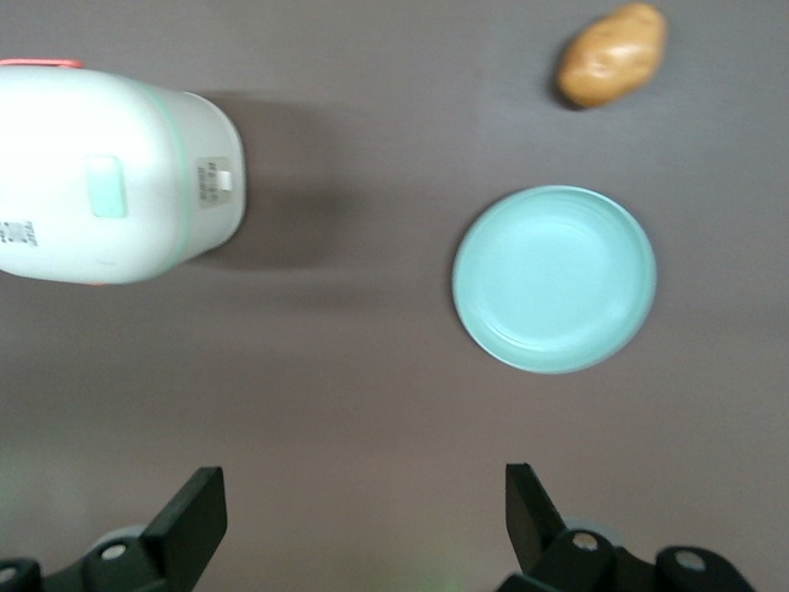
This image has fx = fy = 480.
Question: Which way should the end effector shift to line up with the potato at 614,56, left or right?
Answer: Going by the photo, right.

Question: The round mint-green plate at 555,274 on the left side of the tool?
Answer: no

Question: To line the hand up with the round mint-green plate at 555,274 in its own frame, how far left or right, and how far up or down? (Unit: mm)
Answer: Move the gripper 170 mm to the right and 33 mm up.

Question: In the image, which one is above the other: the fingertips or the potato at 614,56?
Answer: The potato at 614,56 appears above the fingertips in the image.

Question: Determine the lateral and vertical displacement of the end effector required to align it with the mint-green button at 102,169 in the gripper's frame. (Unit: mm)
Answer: In the gripper frame, pointing the fingers straight at the mint-green button at 102,169 calls for a shift of 203 mm to the left and 120 mm up.

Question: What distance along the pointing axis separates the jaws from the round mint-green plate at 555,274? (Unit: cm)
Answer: Roughly 34.9 cm.

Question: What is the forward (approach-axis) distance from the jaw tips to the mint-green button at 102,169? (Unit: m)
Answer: 0.197 m forward.

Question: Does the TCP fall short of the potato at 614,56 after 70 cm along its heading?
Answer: no

